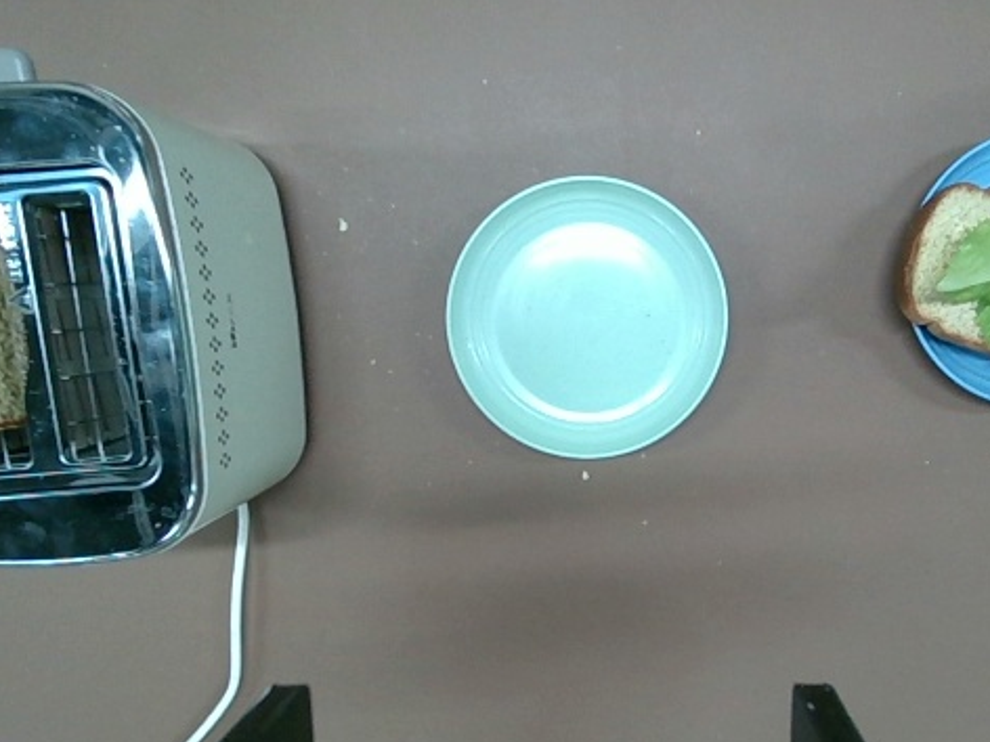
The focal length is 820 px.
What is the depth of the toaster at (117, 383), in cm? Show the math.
Physical span ≈ 23.8 cm
Edge pixels: (117, 97), (117, 556)
Span in pixels = 556 − 97 = 459 px
Depth = focal length × physical span ÷ span in pixels = 820 × 23.8 ÷ 459 = 42.5 cm
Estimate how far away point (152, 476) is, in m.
0.423
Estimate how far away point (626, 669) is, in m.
0.631
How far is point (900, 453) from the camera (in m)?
0.611
